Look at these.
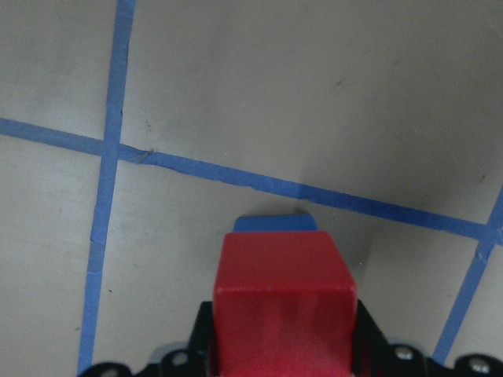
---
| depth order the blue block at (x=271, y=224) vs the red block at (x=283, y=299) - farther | the blue block |
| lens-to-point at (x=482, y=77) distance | 20 cm |
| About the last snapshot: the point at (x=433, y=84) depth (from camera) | 20 cm |
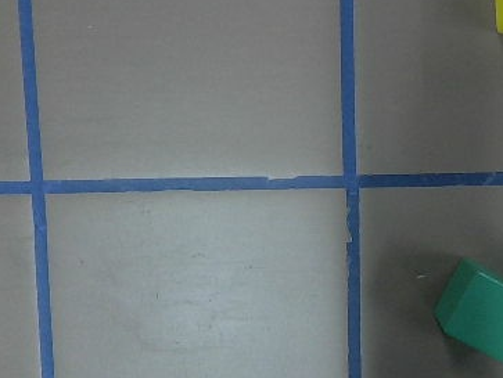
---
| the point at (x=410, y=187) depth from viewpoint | 47 cm |
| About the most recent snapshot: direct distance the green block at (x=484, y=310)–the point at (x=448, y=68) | 17 cm |
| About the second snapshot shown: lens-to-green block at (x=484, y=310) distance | 42 cm |
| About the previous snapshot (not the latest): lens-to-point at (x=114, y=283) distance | 24 cm |
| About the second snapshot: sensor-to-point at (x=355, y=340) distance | 49 cm |
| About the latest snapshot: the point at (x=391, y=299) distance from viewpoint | 48 cm |
